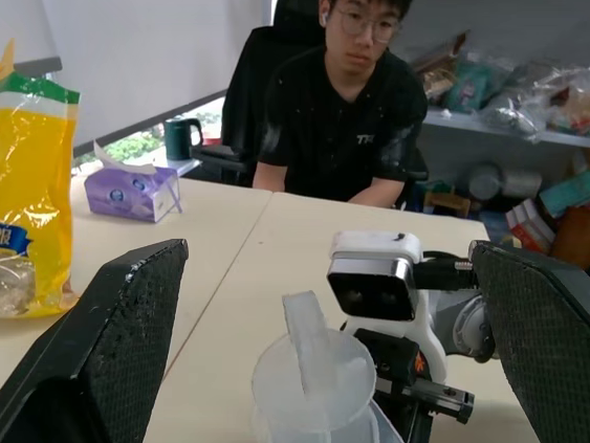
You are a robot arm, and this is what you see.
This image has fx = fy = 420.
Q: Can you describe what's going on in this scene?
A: A person in glasses and a dark shirt sits behind a pale table, facing a white robotic device and a translucent plastic item. A yellow bag and a tissue packet are on the table to the left, and shelves with plastic-wrapped items stand in the background. Two dark gripper fingers frame the view on either side.
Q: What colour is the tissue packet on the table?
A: Purple.
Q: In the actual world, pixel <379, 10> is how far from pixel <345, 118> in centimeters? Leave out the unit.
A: 23.9
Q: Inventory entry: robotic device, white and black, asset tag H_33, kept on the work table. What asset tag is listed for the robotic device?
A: The robotic device's asset tag is H_33.
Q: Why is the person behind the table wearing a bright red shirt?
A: The shirt isn't red; the person is wearing a black one.
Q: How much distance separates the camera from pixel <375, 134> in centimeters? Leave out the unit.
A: 99.3
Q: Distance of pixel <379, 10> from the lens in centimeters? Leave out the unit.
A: 84.7
